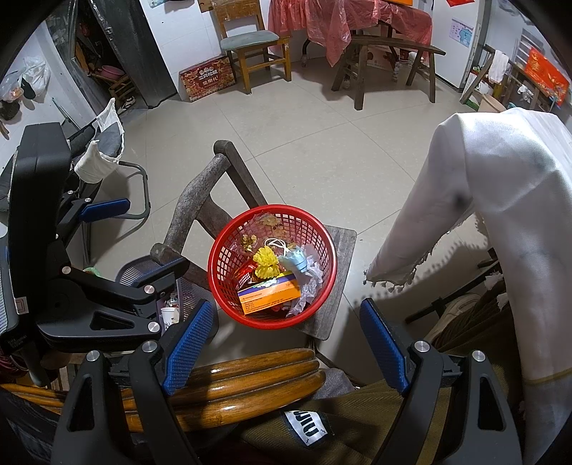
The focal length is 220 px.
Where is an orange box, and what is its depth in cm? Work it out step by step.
Position in the image: (268, 295)
Edges: (240, 303), (298, 283)
Size in pixels = √((298 - 240)² + (303 - 283)²) = 61 px
Real size ≈ 9.6 cm
Distance = focal length · real size / size in pixels = 220 · 9.6 / 61 = 34.6 cm
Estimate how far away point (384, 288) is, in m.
0.690
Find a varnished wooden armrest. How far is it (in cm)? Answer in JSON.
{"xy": [250, 383], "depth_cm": 11.1}
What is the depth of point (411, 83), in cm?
128.5
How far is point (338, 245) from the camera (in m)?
0.510
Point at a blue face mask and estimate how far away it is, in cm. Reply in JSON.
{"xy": [297, 259], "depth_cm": 31.8}
